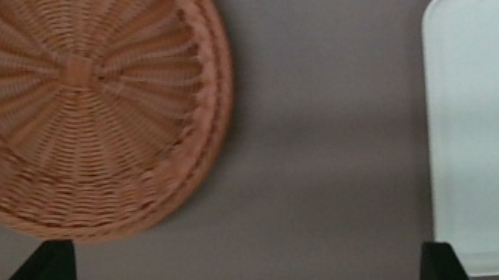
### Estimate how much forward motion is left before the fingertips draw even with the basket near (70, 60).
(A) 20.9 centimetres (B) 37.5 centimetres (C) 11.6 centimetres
B

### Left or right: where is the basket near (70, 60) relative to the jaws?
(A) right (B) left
B

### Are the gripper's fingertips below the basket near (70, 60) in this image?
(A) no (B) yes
B

